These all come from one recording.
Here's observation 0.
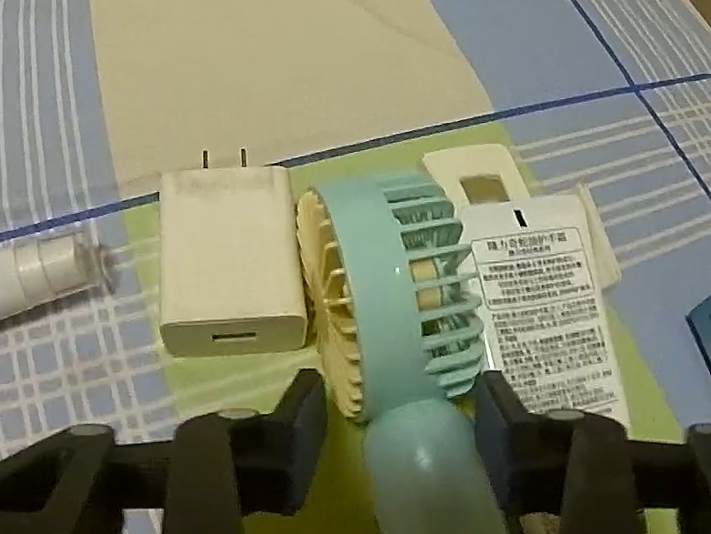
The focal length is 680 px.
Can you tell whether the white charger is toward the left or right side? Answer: left
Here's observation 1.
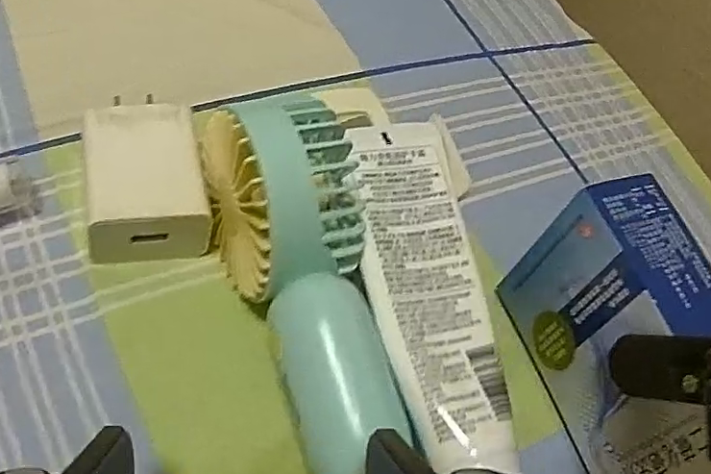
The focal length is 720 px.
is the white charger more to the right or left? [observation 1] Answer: left
